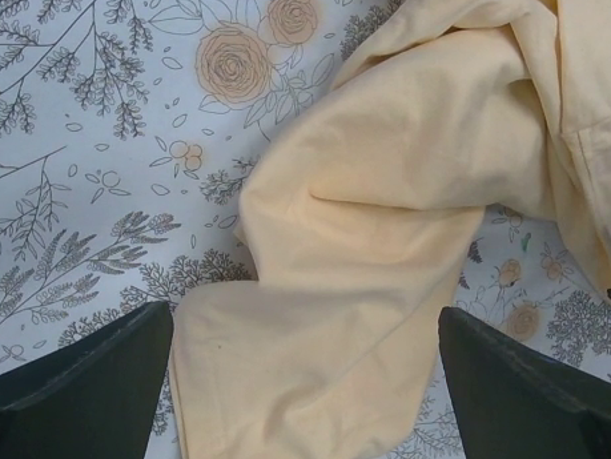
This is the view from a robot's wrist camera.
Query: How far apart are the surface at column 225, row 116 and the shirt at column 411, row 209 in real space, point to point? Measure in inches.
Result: 4.3 in
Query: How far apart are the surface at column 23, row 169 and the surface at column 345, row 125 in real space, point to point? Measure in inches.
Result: 6.1 in
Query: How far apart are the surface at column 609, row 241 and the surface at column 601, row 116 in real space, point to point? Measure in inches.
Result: 3.5 in
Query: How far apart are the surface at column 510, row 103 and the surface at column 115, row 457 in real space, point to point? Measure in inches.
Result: 10.2 in
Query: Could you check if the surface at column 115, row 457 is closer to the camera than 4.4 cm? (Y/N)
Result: N
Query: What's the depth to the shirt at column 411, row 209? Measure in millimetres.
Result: 280 mm
